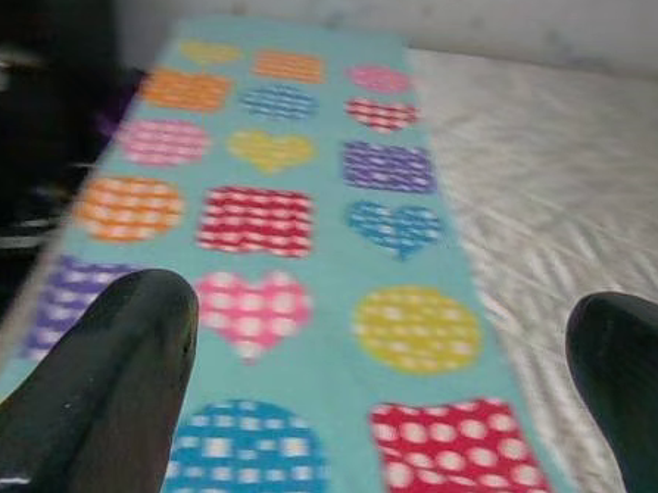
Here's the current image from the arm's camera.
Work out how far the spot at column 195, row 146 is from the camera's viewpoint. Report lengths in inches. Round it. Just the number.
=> 34
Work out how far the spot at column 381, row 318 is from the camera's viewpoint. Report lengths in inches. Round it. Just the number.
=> 25
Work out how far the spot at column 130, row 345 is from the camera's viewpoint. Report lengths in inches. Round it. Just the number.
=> 3
